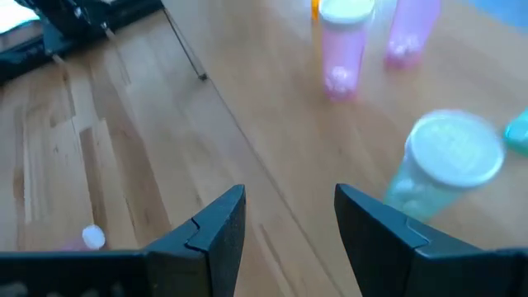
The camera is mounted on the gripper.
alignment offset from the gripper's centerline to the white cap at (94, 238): Left by 8 in; down by 6 in
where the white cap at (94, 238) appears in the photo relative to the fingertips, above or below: Below
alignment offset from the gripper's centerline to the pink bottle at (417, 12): Right by 3 in; up by 3 in
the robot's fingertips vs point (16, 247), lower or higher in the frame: Higher
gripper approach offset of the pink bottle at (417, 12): 3 in
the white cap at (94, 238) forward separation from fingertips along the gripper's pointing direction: 6 in
